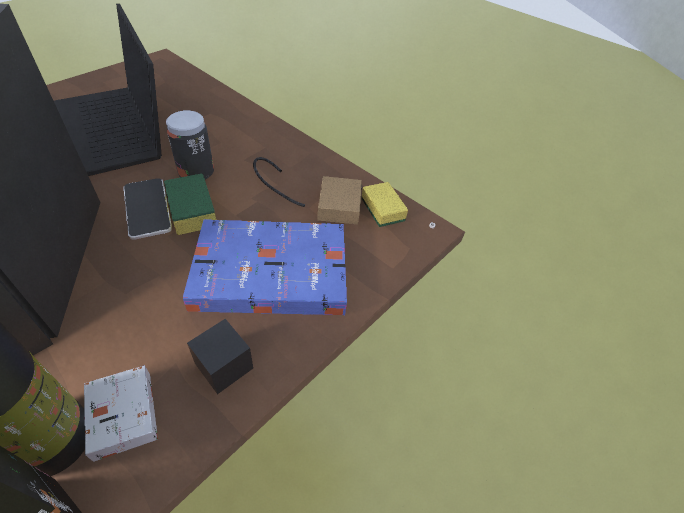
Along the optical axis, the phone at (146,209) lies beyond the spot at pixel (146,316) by 135 mm.
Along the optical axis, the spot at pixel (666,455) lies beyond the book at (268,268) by 829 mm.
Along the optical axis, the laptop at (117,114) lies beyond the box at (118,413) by 442 mm.
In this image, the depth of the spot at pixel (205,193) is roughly 752 mm.
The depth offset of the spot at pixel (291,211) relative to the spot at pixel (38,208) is 237 mm.
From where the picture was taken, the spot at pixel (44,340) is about 564 mm away.
